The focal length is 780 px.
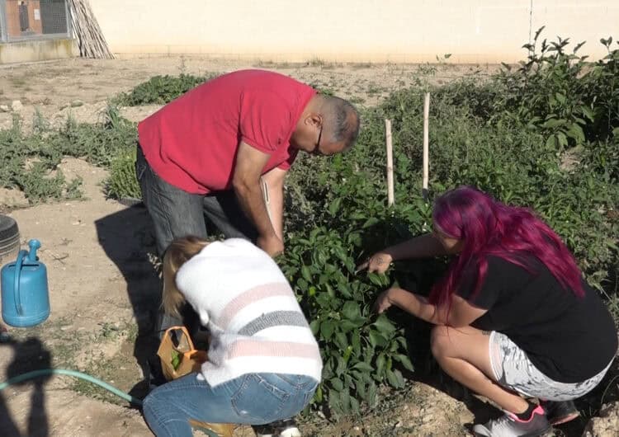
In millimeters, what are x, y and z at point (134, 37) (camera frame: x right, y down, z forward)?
(-3341, -3467, 14898)

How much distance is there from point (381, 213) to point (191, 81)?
6.96 metres

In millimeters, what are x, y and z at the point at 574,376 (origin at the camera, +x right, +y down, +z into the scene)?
(1045, 624, 3074)

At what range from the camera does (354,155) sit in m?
5.87

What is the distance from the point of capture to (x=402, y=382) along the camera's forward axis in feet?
11.5

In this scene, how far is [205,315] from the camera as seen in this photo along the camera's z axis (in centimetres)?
263

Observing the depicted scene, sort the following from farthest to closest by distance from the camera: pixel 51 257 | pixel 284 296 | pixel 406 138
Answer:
pixel 406 138
pixel 51 257
pixel 284 296

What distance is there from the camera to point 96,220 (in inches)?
241

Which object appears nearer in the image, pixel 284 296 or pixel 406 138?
pixel 284 296

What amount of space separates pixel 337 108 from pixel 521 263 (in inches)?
39.3

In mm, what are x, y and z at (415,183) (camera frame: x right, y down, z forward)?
(718, -237, 5270)

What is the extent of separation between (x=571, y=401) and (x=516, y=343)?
45cm

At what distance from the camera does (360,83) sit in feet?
37.3

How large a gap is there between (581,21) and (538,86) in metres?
7.92

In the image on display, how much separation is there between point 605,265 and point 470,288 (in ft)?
5.91

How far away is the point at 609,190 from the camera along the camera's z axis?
205 inches

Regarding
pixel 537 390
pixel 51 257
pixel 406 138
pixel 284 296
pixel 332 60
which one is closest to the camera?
pixel 284 296

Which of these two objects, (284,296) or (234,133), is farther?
(234,133)

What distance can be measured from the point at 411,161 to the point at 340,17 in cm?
893

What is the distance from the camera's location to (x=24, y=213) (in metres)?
6.18

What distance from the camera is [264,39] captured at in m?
14.6

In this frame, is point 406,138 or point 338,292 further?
point 406,138

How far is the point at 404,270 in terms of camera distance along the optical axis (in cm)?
359
